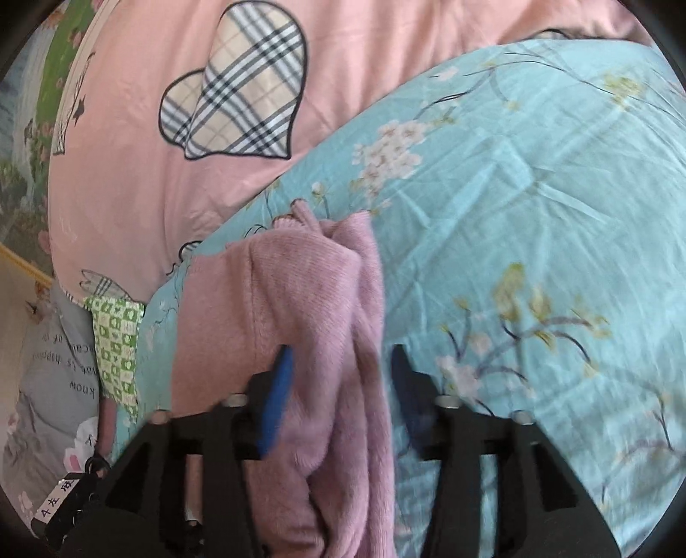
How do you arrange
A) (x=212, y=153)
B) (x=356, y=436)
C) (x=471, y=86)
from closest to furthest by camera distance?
(x=356, y=436) < (x=471, y=86) < (x=212, y=153)

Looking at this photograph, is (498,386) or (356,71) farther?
(356,71)

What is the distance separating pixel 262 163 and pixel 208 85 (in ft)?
0.406

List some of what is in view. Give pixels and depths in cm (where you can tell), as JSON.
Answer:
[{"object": "garment", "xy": [278, 300]}, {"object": "grey printed cloth", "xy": [55, 365]}, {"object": "plaid heart", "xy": [240, 85], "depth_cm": 20.4}, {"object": "teal sheet", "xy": [536, 193], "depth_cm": 11.3}]

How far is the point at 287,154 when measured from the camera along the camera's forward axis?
281mm

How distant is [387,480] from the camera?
107mm

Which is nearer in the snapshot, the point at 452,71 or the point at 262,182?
the point at 452,71

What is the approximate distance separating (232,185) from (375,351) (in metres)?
0.286

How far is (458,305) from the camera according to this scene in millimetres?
130

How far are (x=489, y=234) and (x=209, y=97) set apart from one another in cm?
29.4

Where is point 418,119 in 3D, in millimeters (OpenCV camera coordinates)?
(64, -133, 178)

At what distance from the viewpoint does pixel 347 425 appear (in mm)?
120

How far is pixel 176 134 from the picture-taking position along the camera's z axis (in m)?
0.233

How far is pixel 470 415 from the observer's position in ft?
0.220

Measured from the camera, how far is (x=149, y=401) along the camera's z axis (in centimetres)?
39.7

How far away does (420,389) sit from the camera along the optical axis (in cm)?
8.5

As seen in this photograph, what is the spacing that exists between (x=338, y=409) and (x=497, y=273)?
0.358 feet

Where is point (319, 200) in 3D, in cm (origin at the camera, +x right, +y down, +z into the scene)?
(-1.9, -7.4, 22.9)
